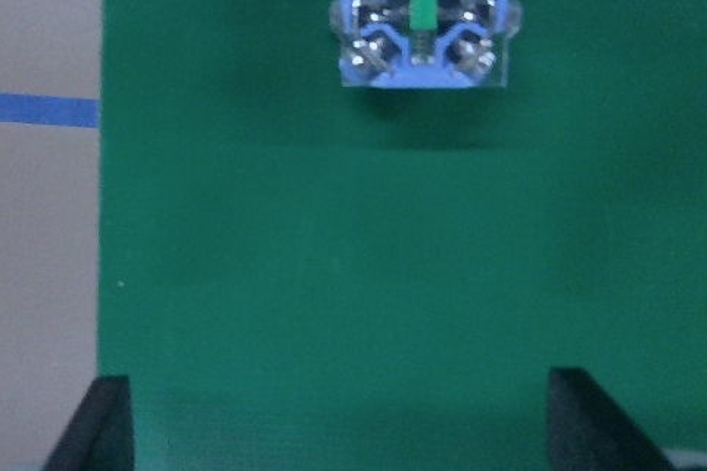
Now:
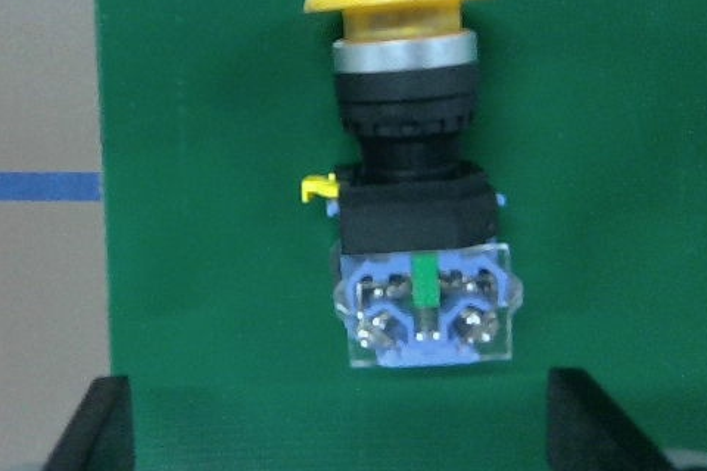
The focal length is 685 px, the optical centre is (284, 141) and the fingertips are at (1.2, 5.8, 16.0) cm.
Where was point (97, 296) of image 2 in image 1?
[92, 237]
